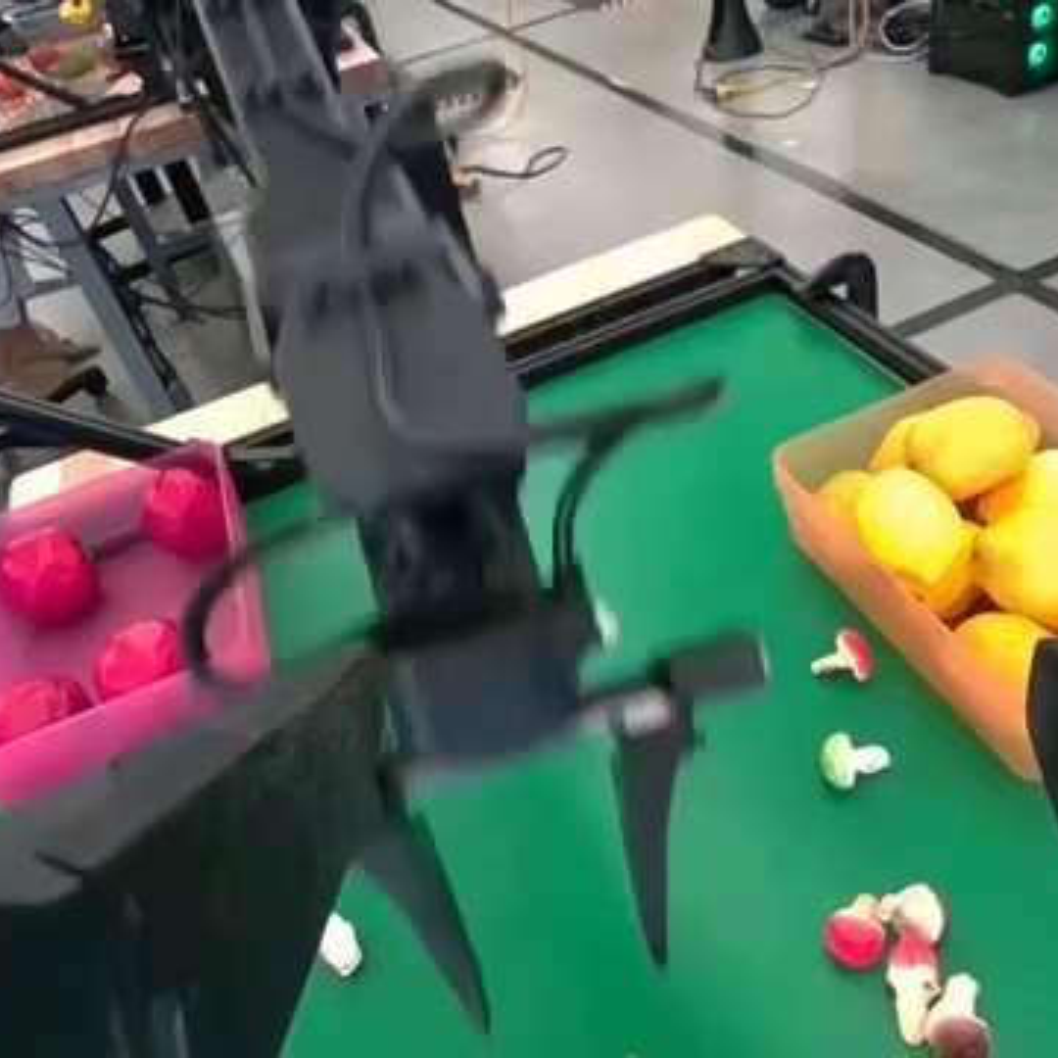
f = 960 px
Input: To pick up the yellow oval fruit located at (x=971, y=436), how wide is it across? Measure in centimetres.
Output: 7.0 centimetres
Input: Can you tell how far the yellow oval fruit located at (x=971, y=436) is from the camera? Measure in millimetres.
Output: 553 millimetres
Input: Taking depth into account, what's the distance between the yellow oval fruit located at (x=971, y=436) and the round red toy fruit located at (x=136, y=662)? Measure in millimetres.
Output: 518 millimetres
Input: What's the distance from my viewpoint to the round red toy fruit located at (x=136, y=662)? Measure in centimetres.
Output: 58.7 centimetres
